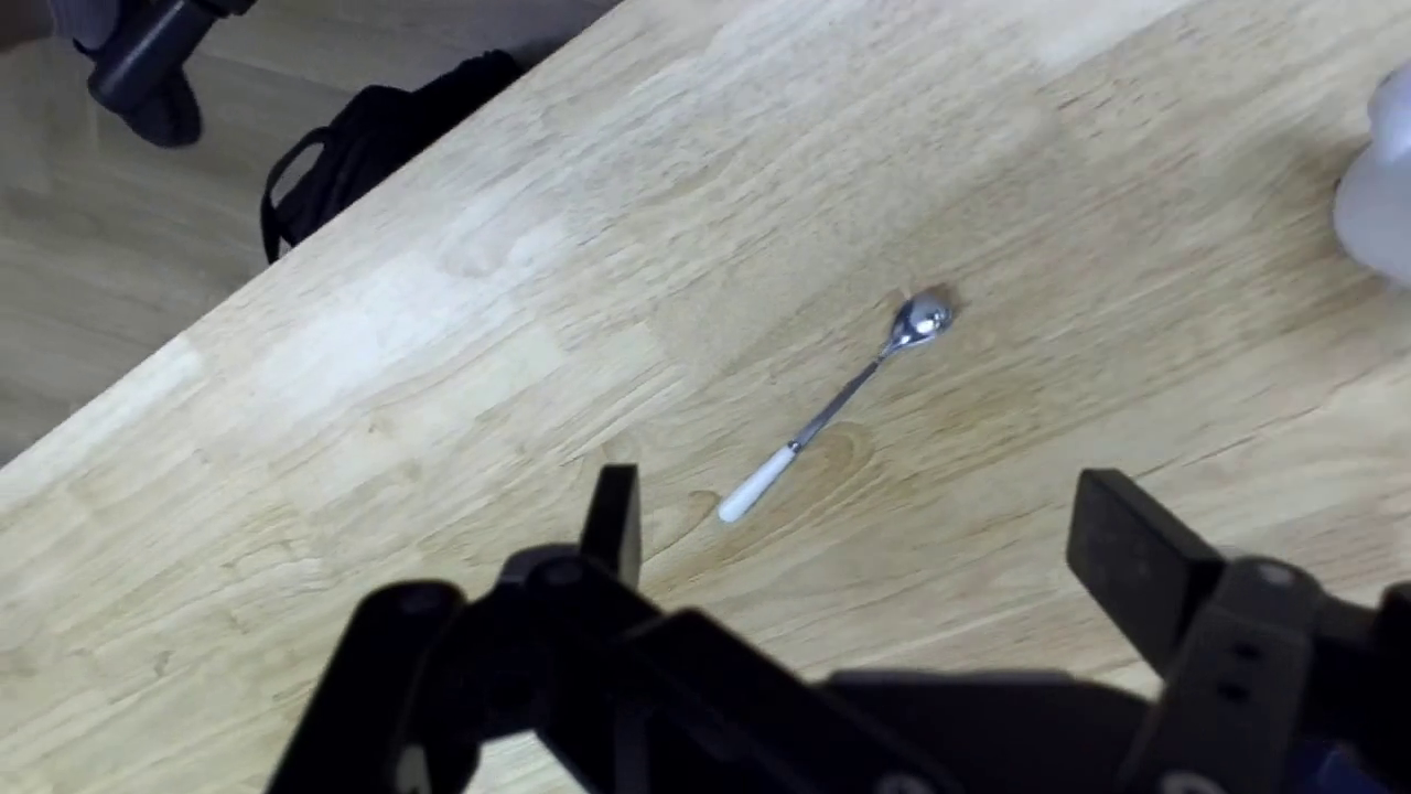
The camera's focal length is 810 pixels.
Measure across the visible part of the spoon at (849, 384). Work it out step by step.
Actual size ≈ 16.7 cm
Endpoints: (721, 503), (942, 300)
Size in pixels = √((942 - 721)² + (503 - 300)²) = 300 px
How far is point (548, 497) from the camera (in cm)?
49.8
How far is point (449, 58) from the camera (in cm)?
110.7
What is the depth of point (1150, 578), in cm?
13.3
